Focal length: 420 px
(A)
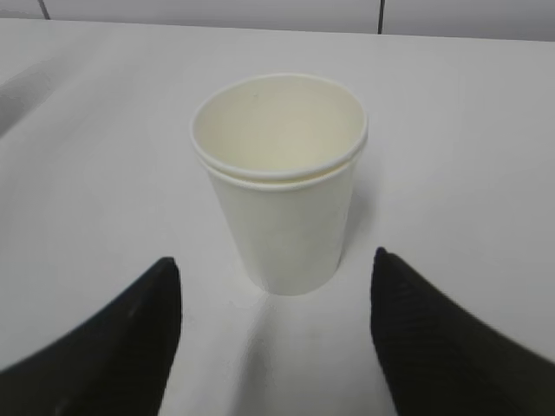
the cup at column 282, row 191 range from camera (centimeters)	15
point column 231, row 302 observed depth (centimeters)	22
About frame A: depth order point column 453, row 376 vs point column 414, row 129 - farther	point column 414, row 129
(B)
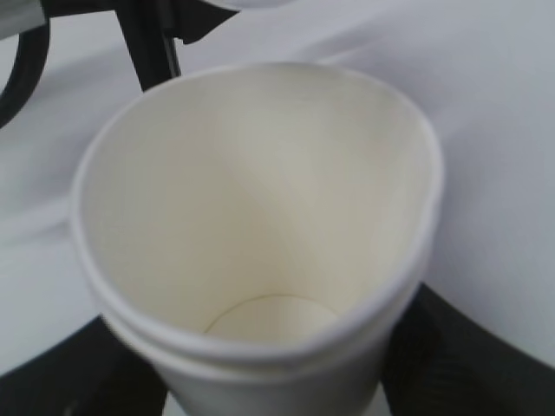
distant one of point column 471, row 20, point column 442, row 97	point column 471, row 20
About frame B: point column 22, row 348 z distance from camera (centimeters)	19
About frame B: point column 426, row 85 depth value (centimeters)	28
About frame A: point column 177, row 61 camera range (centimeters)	42
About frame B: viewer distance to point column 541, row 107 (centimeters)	24
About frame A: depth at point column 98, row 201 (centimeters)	28
